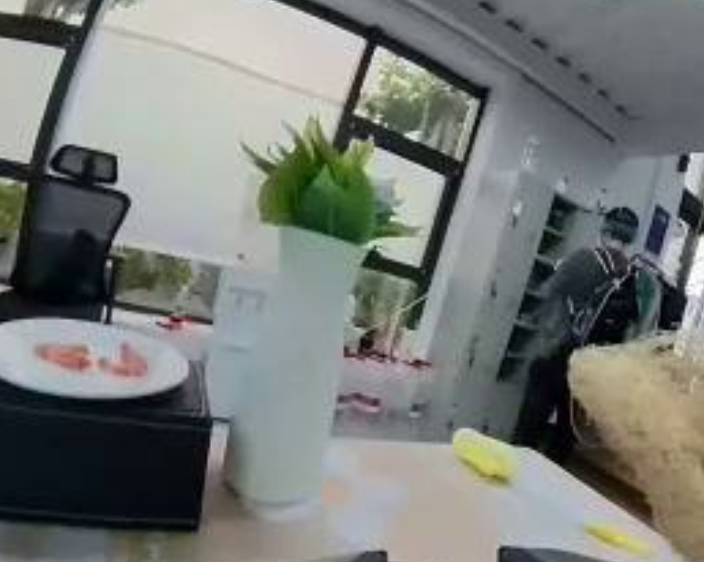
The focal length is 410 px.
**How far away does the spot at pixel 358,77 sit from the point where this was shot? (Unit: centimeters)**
274.7 cm.

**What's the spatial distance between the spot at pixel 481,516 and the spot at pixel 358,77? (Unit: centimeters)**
288.2 cm.

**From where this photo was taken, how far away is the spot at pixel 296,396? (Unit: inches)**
13.1 in.

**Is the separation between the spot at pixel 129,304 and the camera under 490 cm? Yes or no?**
Yes.

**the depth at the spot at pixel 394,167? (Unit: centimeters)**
292.3 cm.

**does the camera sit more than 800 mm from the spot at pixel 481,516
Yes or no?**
No.

